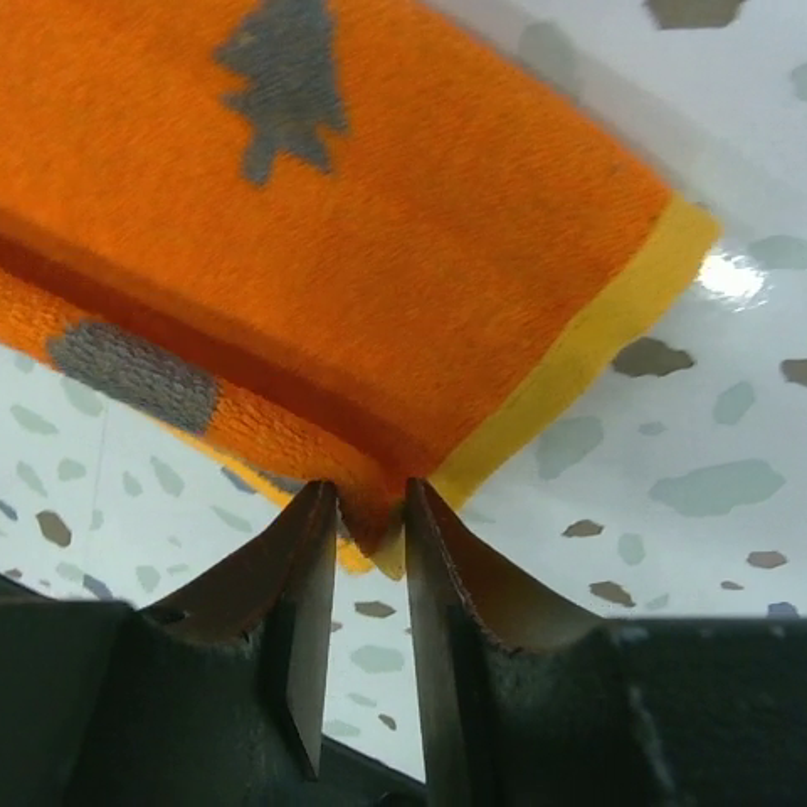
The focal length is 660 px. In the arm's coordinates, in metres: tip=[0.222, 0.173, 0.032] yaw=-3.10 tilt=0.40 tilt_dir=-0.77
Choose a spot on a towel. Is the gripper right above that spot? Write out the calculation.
Towel: at (306, 227)
Spot straight below the gripper: (368, 493)
Offset right in the picture ~ -0.017 m
Offset up in the picture ~ 0.055 m
Picture right, in the arm's axes = (cos(yaw), sin(yaw)) = (cos(-3.10), sin(-3.10)) = (-0.999, -0.042)
Picture up, in the arm's axes = (-sin(yaw), cos(yaw)) = (0.042, -0.999)
Move = offset right * picture right + offset up * picture up = -0.017 * (-0.999, -0.042) + 0.055 * (0.042, -0.999) = (0.019, -0.054) m
Goal = tip + move = (0.222, 0.173) + (0.019, -0.054) = (0.241, 0.119) m
Distance to move = sqrt(0.019**2 + (-0.054)**2) = 0.057 m
Lined up (within 0.02 m)? 0.057 >= 0.02, so no
